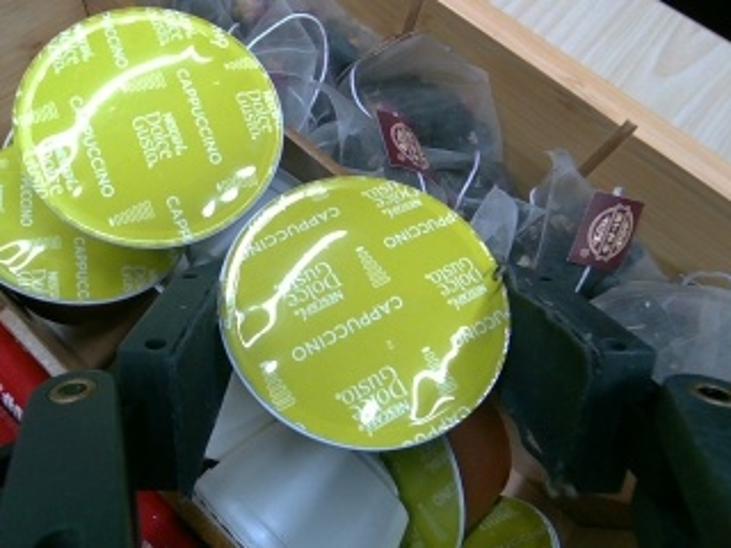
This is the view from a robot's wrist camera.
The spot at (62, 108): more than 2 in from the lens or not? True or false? true
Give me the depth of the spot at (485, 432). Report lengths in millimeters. That's 124 mm.
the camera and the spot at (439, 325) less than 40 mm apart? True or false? false
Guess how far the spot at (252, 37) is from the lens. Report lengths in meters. Depth: 0.145 m.
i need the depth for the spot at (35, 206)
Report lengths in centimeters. 11.1 cm, roughly.
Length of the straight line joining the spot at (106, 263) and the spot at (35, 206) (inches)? Looks like 0.9 in.
